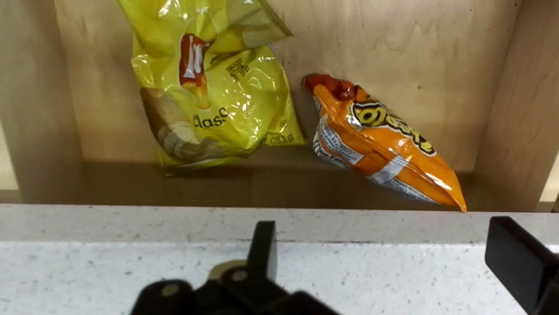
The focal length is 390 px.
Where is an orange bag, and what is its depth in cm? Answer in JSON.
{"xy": [367, 142], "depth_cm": 23.0}
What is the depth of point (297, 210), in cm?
22.9
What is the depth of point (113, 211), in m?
0.21
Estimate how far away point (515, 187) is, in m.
0.30
